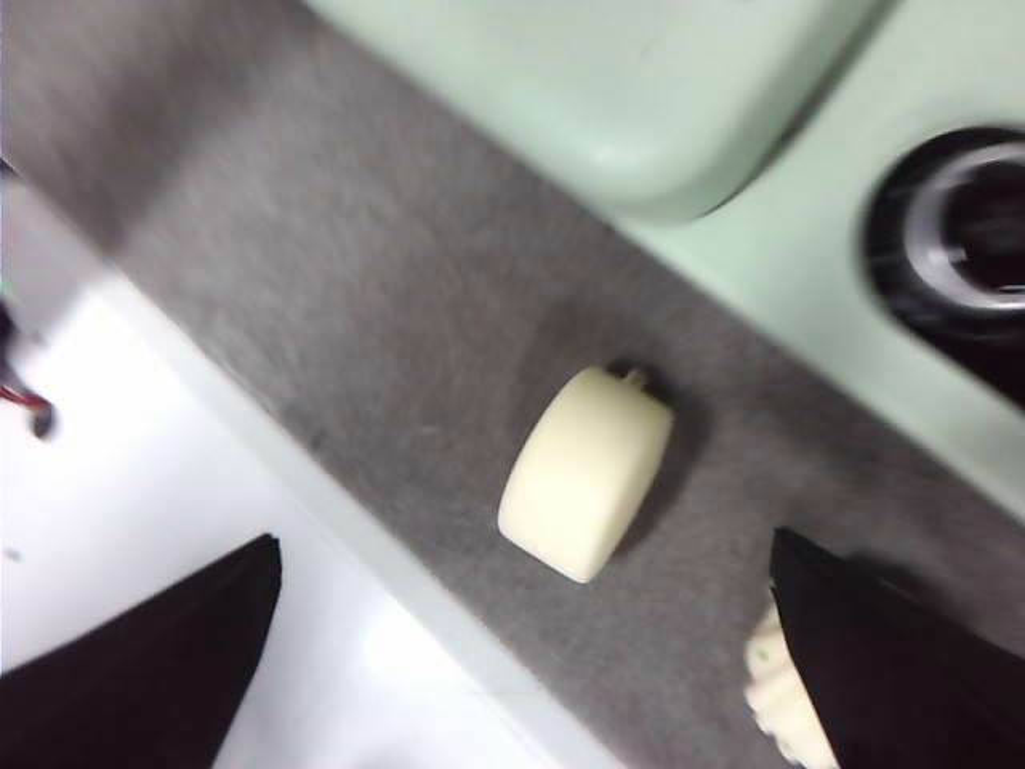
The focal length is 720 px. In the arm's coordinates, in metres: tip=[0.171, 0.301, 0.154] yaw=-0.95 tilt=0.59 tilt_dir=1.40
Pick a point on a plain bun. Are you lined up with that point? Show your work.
Plain bun: pixel (585, 473)
Going straight down, the gripper lands at: (690, 487)
Error right in the picture ≈ -0.023 m
Error up in the picture ≈ 0.007 m
Picture right, in the arm's axes = (cos(yaw), sin(yaw)) = (cos(-0.95), sin(-0.95)) = (0.582, -0.813)
Picture up, in the arm's axes = (-sin(yaw), cos(yaw)) = (0.813, 0.582)
Move = error right × picture right + error up × picture up = -0.023 × (0.582, -0.813) + 0.007 × (0.813, 0.582) = (-0.008, 0.023) m
Target = tip + move = (0.171, 0.301) + (-0.008, 0.023) = (0.163, 0.324) m
Distance to move = √((-0.008)² + 0.023²) = 0.024 m
Lined up (within 0.02 m)? 0.024 ≥ 0.02, so no
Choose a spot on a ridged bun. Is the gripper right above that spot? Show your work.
Ridged bun: pixel (785, 694)
Going straight down, the gripper lands at: (690, 487)
Error right in the picture ≈ 0.029 m
Error up in the picture ≈ -0.057 m
Picture right, in the arm's axes = (cos(yaw), sin(yaw)) = (cos(-0.95), sin(-0.95)) = (0.582, -0.813)
Picture up, in the arm's axes = (-sin(yaw), cos(yaw)) = (0.813, 0.582)
Move = error right × picture right + error up × picture up = 0.029 × (0.582, -0.813) + (-0.057) × (0.813, 0.582) = (-0.029, -0.057) m
Target = tip + move = (0.171, 0.301) + (-0.029, -0.057) = (0.142, 0.244) m
Distance to move = √((-0.029)² + (-0.057)²) = 0.064 m
Lined up (within 0.02 m)? 0.064 ≥ 0.02, so no
